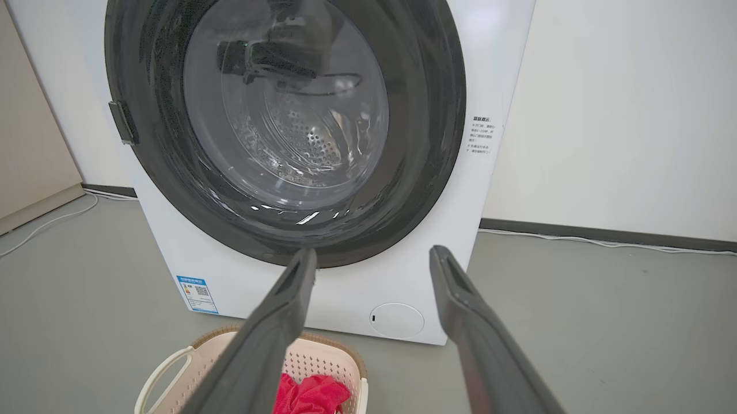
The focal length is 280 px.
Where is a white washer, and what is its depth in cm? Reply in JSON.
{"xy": [403, 102], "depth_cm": 35.2}
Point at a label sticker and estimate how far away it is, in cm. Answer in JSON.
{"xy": [482, 128], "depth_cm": 36.7}
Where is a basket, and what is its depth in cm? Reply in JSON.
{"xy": [318, 355], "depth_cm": 47.8}
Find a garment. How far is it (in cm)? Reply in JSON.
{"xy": [313, 397], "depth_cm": 42.7}
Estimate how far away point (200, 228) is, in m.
0.492
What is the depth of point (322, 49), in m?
0.367
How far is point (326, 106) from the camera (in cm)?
41.7
